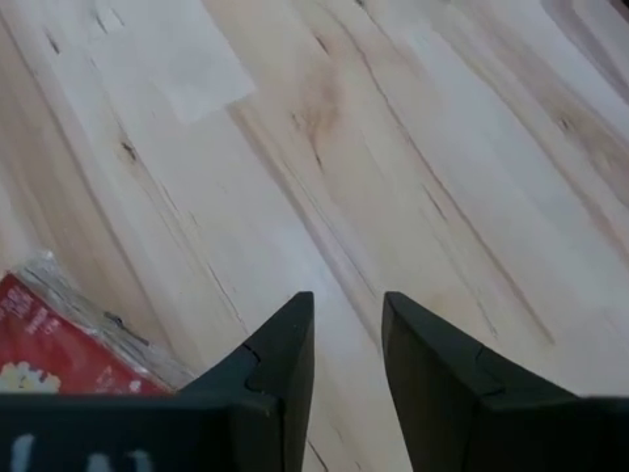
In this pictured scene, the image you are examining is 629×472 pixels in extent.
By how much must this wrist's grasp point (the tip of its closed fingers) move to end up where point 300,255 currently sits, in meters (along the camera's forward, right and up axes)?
(0.087, -0.015, 0.011)

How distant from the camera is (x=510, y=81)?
0.24m

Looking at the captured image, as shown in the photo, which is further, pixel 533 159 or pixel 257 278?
pixel 533 159

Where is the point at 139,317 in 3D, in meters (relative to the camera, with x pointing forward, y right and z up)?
(0.181, -0.076, -0.036)

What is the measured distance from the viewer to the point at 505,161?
0.727 ft

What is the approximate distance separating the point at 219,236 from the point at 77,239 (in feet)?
0.21

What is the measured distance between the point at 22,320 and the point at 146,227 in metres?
0.06

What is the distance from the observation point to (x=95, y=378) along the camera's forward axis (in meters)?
0.16

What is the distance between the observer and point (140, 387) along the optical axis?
0.531 ft

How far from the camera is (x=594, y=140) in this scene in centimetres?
23.1

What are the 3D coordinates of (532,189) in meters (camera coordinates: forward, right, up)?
(0.218, 0.112, 0.024)

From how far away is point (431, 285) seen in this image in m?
0.20

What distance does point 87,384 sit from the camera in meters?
0.16

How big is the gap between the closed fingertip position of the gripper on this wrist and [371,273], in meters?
0.09

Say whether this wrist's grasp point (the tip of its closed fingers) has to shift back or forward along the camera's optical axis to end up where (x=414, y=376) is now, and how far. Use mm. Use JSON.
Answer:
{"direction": "back", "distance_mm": 30}

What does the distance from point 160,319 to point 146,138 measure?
0.09m

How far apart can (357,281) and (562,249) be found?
10.5cm

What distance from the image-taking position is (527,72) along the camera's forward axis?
0.24 metres

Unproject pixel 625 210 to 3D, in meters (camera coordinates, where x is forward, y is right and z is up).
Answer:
(0.219, 0.161, 0.013)

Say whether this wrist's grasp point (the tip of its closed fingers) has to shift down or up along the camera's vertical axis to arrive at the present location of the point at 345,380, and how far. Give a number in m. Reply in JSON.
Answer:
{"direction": "down", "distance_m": 0.042}

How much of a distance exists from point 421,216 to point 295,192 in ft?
0.21

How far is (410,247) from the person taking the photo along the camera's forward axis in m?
0.20

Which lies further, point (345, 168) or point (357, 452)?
point (345, 168)

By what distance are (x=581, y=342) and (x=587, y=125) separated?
12.0cm
